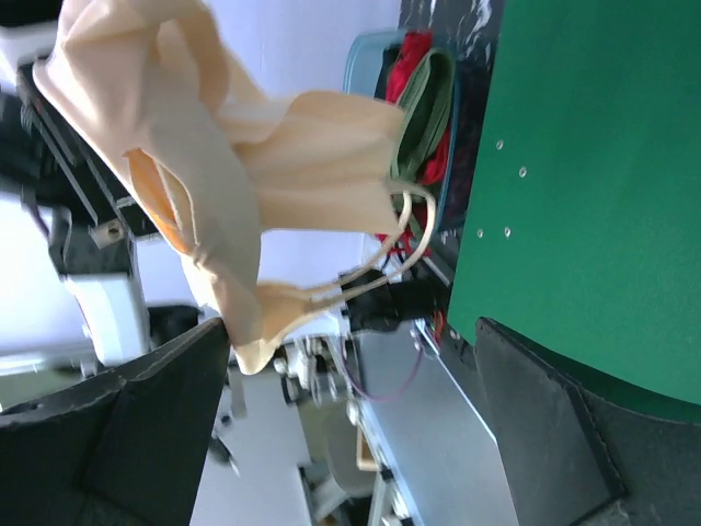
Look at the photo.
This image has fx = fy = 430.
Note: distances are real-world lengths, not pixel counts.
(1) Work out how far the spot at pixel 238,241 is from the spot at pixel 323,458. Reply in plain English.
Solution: About 267.9cm apart.
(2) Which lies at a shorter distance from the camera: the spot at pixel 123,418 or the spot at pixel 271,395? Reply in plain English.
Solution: The closer one is the spot at pixel 123,418.
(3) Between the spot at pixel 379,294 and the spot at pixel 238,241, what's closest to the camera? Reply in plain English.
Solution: It's the spot at pixel 238,241.
